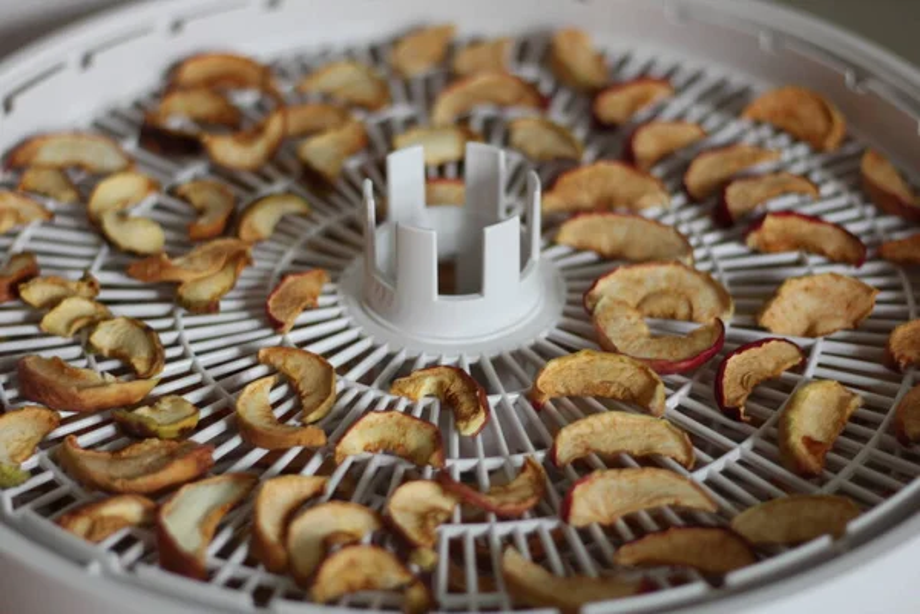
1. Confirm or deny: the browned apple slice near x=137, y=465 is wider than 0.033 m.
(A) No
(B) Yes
(A) No
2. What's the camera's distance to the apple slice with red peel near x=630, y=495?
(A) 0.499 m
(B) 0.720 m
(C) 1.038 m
(B) 0.720 m
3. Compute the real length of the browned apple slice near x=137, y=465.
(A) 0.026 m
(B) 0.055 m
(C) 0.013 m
(B) 0.055 m
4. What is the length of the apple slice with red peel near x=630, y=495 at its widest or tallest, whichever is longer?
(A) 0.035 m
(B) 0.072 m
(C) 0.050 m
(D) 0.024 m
(C) 0.050 m
